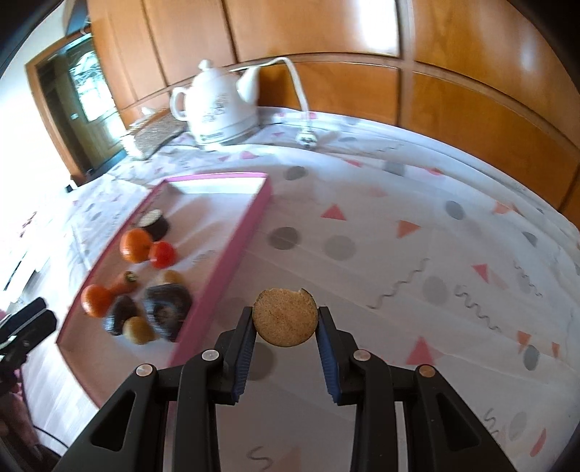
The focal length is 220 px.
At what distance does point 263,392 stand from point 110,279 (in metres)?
0.242

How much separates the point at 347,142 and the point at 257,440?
1.358ft

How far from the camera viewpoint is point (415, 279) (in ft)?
0.596

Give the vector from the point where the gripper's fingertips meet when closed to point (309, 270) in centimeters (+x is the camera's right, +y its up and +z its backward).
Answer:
(2.1, 2.1, -7.0)

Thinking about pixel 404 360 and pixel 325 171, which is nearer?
pixel 404 360

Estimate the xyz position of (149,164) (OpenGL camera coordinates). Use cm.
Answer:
(-34.1, 22.4, -45.3)

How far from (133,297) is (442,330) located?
0.307 meters

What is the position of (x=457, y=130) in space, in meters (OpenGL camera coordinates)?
(0.294, 0.208, -0.250)

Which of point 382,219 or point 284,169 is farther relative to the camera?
point 284,169

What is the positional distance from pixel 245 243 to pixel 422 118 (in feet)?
1.192

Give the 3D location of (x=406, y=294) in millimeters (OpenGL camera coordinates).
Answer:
(107, -36, -174)

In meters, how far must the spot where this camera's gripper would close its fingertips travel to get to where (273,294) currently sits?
0.024

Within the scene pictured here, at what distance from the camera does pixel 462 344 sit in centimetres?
13.4

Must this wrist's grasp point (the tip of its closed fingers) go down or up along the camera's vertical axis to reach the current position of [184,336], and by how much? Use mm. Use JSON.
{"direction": "down", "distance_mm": 23}

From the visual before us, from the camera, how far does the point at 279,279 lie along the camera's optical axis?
0.197 m

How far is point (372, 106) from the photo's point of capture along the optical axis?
0.322m

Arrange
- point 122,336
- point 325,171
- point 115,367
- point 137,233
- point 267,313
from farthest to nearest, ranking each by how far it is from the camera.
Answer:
point 325,171 > point 137,233 > point 122,336 > point 115,367 > point 267,313

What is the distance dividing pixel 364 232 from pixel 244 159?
217 millimetres

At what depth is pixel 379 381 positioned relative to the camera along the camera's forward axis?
0.203 ft

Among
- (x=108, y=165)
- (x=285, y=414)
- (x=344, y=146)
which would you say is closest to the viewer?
(x=285, y=414)

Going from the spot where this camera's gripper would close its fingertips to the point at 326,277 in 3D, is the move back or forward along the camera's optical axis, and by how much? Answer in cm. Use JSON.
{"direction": "forward", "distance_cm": 6.5}

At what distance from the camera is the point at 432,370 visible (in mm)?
62

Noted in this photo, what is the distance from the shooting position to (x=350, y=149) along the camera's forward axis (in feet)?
1.066

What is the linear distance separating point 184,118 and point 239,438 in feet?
1.910

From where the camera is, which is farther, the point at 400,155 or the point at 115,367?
the point at 400,155

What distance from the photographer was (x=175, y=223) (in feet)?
0.880

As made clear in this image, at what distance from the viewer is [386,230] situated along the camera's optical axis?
0.218 meters
